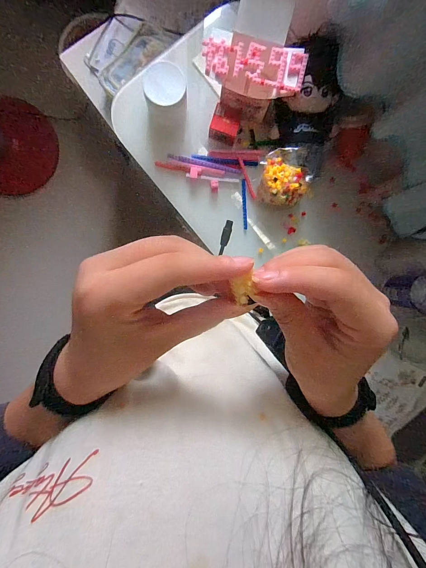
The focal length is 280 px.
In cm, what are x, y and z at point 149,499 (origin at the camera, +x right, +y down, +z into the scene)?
(-3.5, 11.7, 15.1)

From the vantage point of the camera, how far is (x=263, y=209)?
1.892 ft

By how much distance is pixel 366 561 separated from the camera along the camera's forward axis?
15.2 cm

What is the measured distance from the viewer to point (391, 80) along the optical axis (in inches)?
16.73

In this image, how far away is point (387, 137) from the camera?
1.577 feet

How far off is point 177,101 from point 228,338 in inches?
17.27

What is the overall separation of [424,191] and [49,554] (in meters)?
0.625

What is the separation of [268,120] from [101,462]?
58.3 centimetres

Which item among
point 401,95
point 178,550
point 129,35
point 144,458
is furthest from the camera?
point 129,35

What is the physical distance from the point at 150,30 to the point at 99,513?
0.898 metres

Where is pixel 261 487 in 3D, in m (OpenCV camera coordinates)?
(0.029, 0.122, 0.166)

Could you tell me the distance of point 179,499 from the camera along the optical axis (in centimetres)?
15.4

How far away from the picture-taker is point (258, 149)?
563 mm

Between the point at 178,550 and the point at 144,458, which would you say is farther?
the point at 144,458

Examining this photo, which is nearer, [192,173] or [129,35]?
[192,173]

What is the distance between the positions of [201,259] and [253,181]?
0.470 m

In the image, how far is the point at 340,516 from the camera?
0.166m

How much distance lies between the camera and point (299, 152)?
1.769 feet

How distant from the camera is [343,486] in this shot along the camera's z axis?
0.182m

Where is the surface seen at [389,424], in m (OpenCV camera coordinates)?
(0.361, 0.288, 0.567)

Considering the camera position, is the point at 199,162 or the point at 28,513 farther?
the point at 199,162

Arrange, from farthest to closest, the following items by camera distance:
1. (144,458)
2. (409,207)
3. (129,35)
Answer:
(129,35)
(409,207)
(144,458)

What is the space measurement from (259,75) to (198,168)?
182 mm
